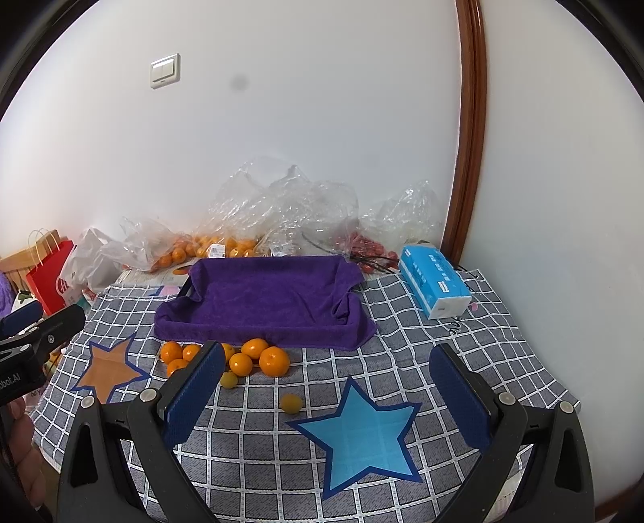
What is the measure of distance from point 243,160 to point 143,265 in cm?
35.5

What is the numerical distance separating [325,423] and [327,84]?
0.65m

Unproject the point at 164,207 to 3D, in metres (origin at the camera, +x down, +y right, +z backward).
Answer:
(-0.187, -0.460, -0.580)

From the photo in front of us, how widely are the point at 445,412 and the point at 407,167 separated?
0.57 m

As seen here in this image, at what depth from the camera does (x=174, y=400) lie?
0.06 m

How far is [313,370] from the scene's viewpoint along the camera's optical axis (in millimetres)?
334

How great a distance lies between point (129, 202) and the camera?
21.54 inches

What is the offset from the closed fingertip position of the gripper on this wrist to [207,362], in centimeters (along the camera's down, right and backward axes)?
(0.0, -5.0, 4.1)

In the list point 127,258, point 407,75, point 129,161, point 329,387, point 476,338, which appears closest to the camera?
point 329,387

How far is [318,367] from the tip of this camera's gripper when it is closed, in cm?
23.2

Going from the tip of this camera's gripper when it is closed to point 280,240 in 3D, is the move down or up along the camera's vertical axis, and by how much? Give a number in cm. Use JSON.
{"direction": "up", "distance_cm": 10.9}

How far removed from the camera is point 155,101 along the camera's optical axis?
1.334 feet

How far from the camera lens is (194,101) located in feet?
1.43

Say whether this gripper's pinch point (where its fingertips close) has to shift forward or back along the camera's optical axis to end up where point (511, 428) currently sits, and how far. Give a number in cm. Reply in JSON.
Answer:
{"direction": "back", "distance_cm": 8.2}

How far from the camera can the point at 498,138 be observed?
431 millimetres

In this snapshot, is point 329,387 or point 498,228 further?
point 498,228

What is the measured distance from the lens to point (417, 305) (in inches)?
17.04

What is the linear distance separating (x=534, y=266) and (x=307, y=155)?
22.78 inches

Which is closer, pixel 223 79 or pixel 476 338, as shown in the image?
pixel 476 338

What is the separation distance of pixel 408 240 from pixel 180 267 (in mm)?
584

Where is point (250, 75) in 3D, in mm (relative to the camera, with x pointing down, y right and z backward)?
(-464, -178, -424)

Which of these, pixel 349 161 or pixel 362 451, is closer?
pixel 362 451

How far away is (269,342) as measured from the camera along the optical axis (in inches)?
14.41

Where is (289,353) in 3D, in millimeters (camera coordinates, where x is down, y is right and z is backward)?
(121, -57, -364)

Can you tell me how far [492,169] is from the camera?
1.592 feet

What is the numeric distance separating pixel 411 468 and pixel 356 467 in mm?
66

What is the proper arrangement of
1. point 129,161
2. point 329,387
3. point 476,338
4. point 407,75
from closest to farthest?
point 329,387
point 476,338
point 407,75
point 129,161
